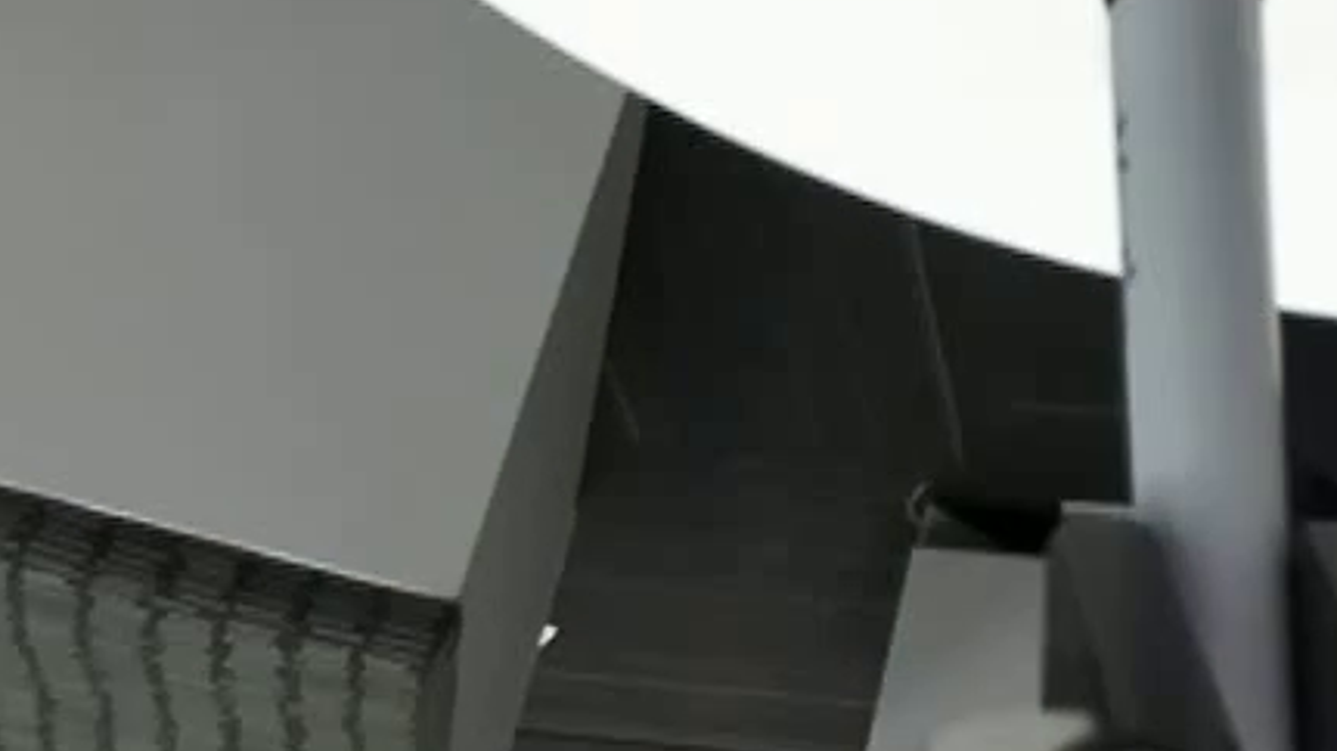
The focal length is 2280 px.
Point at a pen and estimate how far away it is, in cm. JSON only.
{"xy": [1189, 144], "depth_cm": 16.6}
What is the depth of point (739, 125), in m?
0.52
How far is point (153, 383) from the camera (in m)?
1.22
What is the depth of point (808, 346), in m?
1.80
